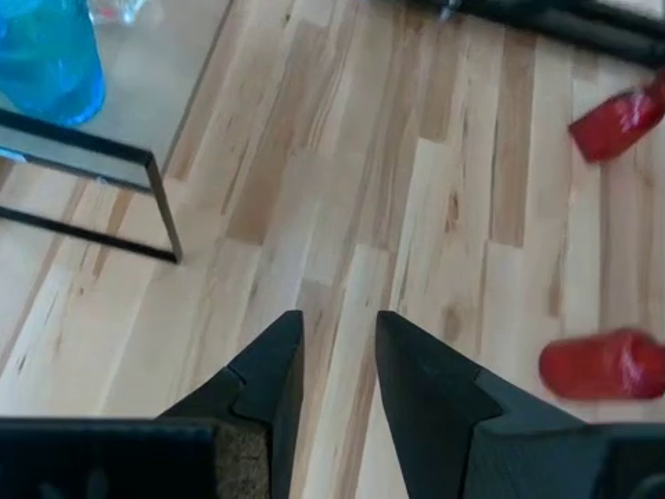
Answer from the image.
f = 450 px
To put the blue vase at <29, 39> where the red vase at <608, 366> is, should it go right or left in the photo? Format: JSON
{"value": "right"}

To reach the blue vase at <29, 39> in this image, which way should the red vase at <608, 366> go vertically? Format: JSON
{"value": "up"}

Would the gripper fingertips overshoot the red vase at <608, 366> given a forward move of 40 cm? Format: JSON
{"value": true}

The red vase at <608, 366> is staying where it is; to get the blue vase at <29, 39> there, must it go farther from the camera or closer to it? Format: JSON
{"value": "farther"}

